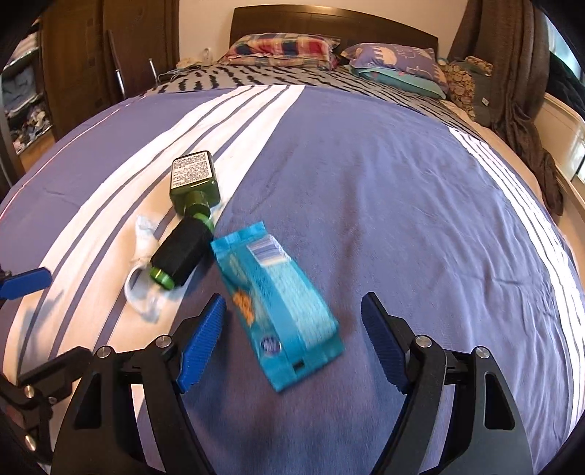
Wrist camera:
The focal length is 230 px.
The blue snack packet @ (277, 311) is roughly 4.3 centimetres across.
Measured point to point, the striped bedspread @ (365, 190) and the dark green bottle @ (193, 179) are 15.9 centimetres apart.
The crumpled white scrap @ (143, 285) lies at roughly 12.9 centimetres from the camera.
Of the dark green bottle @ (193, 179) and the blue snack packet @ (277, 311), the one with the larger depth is the dark green bottle.
